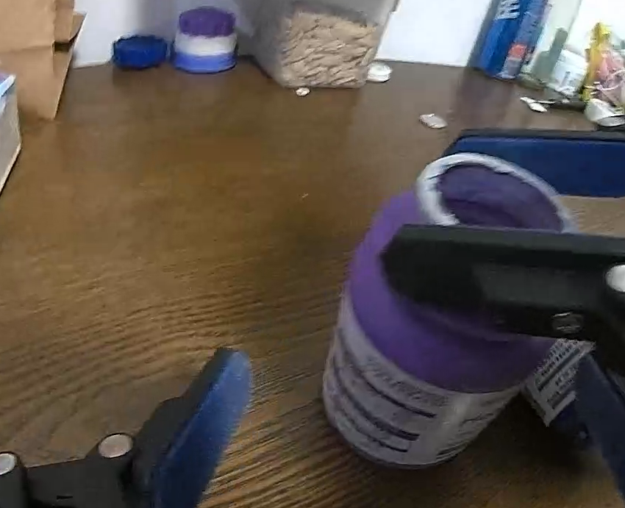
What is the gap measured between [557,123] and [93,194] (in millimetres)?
486

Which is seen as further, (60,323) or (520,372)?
(60,323)

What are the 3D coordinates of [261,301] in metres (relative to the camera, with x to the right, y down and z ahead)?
(-0.022, 0.020, 0.189)

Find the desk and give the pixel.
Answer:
(135, 276)

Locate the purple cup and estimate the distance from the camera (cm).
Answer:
[444,320], 9.6 cm

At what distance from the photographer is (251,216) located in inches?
8.97

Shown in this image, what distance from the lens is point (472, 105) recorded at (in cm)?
43.3

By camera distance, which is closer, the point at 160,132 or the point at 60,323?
the point at 60,323

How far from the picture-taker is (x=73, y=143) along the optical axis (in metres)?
0.24

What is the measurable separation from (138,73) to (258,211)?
7.61 inches

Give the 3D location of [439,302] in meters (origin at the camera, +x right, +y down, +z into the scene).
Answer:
(0.027, 0.011, 0.094)

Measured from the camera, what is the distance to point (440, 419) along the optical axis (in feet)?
0.37

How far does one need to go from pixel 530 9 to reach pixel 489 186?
0.50m

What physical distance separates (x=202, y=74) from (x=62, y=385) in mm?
282

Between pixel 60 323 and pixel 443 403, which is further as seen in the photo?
pixel 60 323

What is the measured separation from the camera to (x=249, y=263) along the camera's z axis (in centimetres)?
20.3

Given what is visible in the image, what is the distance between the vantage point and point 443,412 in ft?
0.36

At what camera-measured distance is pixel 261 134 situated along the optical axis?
29.2 centimetres

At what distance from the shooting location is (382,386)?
0.371 ft
